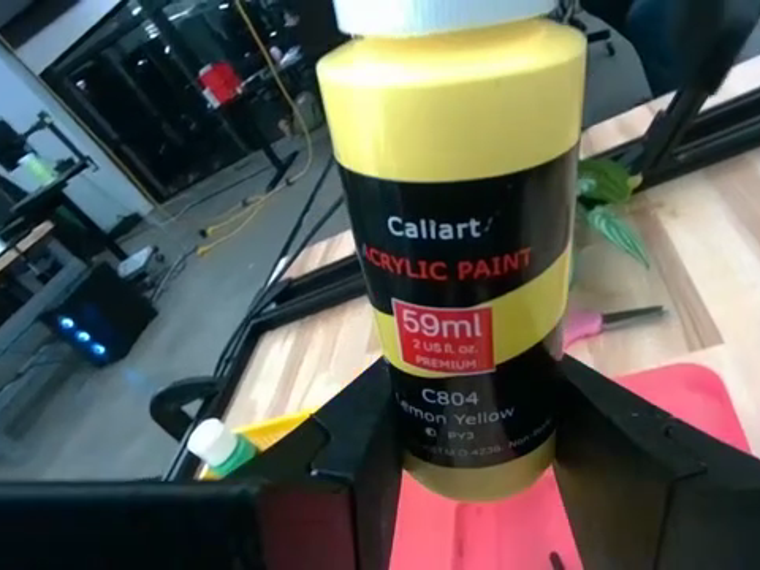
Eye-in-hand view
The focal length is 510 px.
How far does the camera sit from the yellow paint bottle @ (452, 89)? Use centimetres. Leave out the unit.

5.3

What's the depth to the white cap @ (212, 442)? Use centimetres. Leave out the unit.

36.2

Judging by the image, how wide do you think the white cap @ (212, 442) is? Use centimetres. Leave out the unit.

3.3

